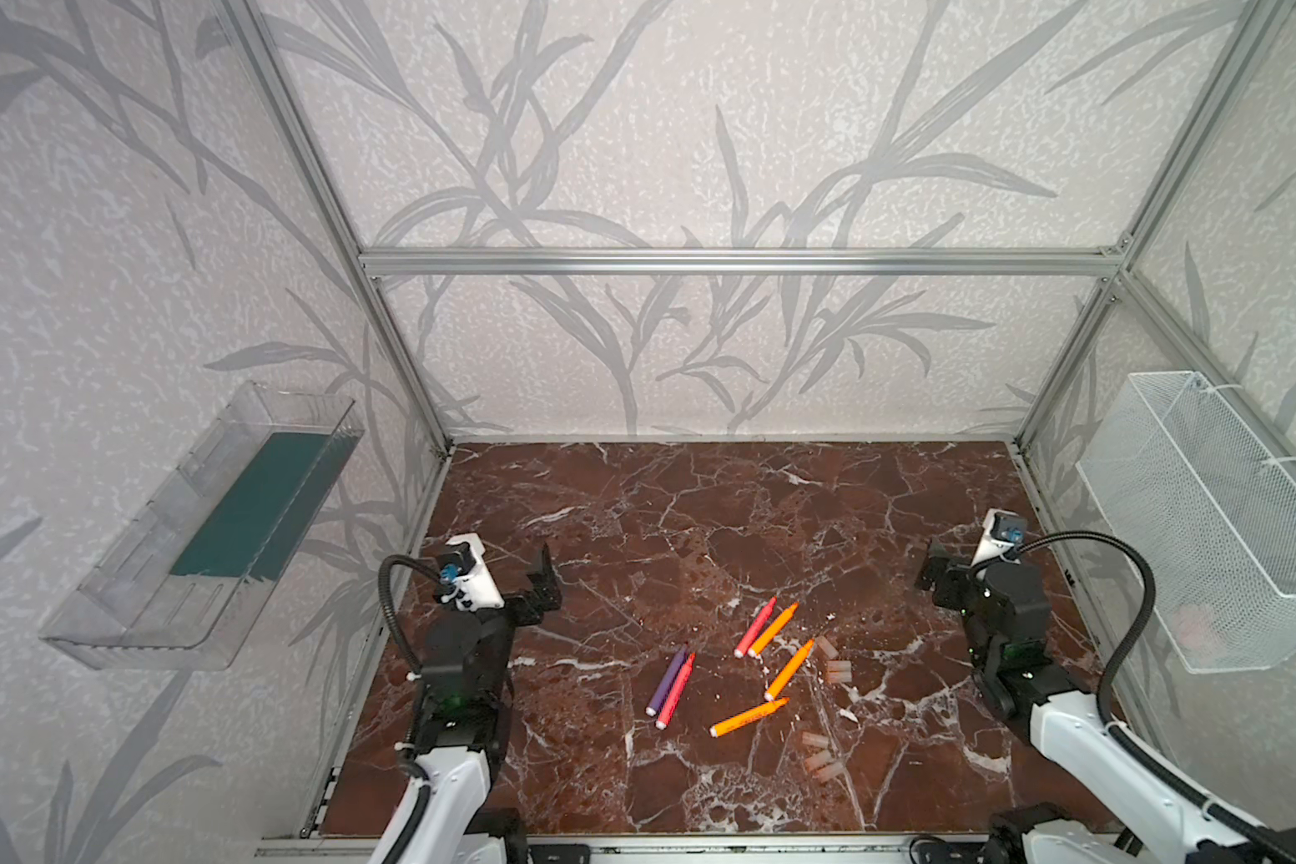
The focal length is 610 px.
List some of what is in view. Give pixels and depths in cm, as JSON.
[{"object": "translucent pen cap lowest", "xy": [821, 760], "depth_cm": 84.1}, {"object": "white wire mesh basket", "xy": [1223, 578], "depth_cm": 78.5}, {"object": "pink highlighter beside purple", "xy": [686, 674], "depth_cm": 91.5}, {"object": "orange highlighter upper pair", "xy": [755, 649], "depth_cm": 94.4}, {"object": "pink highlighter upper pair", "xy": [771, 603], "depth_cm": 99.9}, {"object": "purple highlighter pen", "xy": [676, 660], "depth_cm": 92.9}]
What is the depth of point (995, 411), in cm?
124.7
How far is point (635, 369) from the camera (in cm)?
115.7
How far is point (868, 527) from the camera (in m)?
1.103
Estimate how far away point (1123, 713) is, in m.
0.894
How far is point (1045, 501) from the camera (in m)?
1.204
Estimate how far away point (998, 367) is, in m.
1.164
